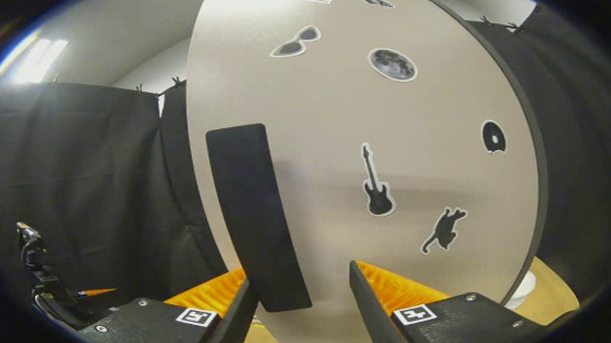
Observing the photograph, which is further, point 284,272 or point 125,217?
point 125,217

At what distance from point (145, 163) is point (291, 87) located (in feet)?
3.64

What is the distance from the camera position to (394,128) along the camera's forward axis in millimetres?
144

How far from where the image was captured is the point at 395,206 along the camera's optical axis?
0.14 meters

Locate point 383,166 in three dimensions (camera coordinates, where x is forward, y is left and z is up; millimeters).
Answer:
(143, -51, 4)

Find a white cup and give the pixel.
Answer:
[522,284]

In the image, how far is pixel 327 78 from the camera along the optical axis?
14.5 centimetres

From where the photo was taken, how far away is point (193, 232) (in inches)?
38.47

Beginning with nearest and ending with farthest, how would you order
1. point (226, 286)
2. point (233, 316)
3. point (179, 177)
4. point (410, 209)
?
point (233, 316) < point (226, 286) < point (410, 209) < point (179, 177)

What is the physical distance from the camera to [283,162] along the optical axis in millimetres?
144

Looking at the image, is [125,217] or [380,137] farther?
[125,217]

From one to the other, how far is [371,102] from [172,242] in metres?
1.20

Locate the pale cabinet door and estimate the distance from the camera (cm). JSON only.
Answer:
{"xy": [389, 149], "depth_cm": 14.3}

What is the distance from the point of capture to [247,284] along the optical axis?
110mm

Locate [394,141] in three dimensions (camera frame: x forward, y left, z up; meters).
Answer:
(0.144, -0.059, 0.023)

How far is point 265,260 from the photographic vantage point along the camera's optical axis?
0.12 metres

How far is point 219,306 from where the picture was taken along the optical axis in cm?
8.2

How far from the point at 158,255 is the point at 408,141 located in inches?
52.24

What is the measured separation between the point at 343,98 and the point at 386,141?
4.3 centimetres
